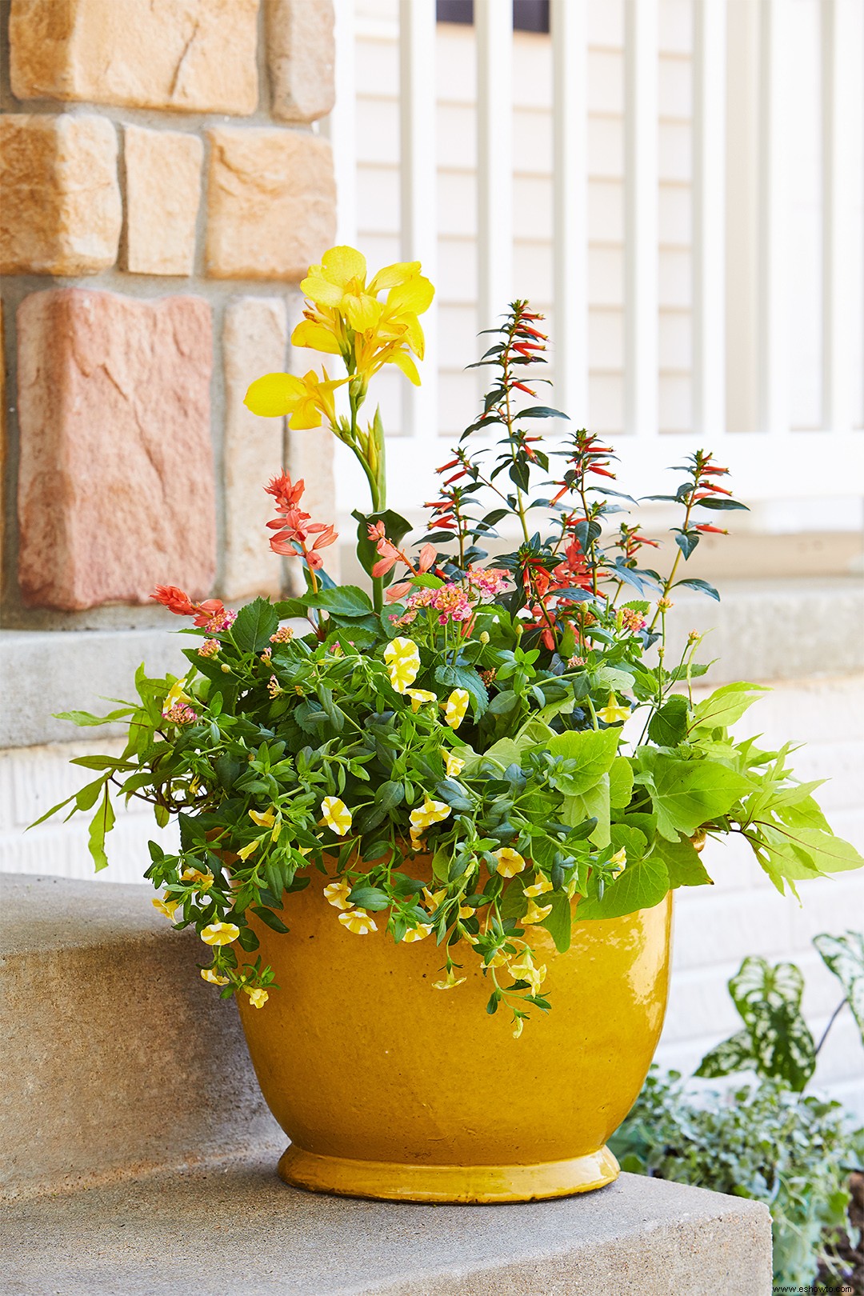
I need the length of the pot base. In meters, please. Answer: Roughly 0.32 meters
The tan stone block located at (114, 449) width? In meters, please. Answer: Roughly 0.24 meters
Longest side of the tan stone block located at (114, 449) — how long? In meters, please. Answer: Roughly 0.39 meters
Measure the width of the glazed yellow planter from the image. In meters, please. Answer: Roughly 0.38 meters
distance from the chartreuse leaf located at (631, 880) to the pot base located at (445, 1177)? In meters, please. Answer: Roughly 0.34 meters
